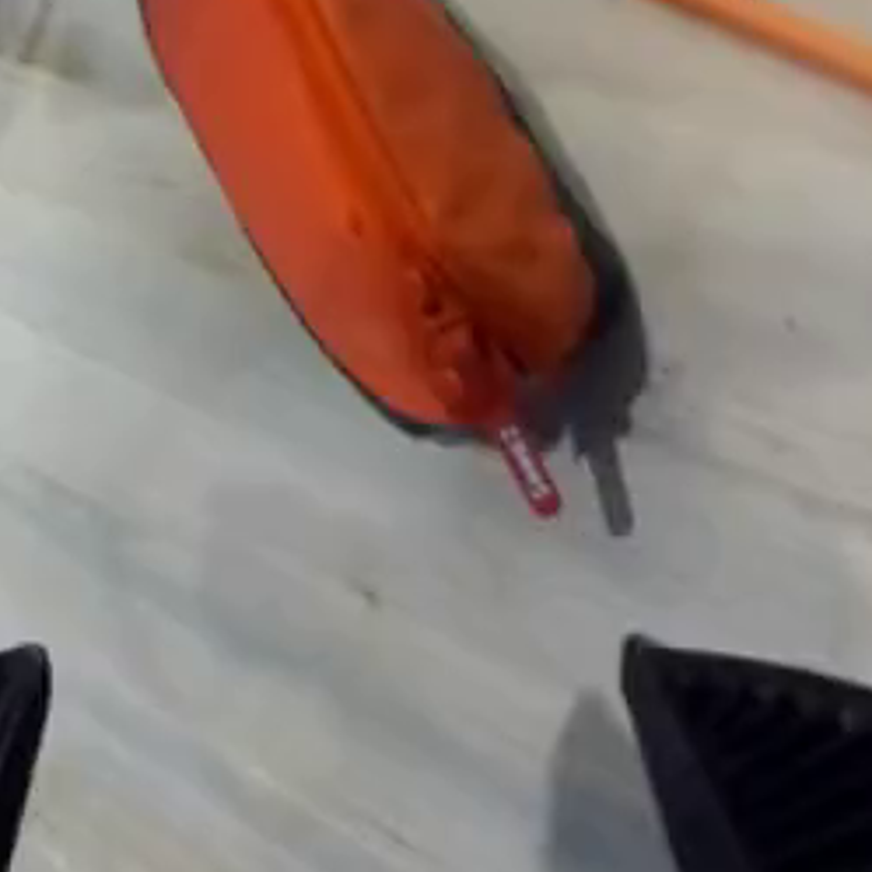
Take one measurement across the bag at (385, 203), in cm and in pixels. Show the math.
True size: about 7.6 cm
Opposite edges: (275, 272), (519, 121)
Size in the image = sqrt((519 - 275)^2 + (272 - 121)^2) = 287 px
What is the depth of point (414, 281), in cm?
30.5
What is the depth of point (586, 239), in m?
0.377
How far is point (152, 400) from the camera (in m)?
0.452
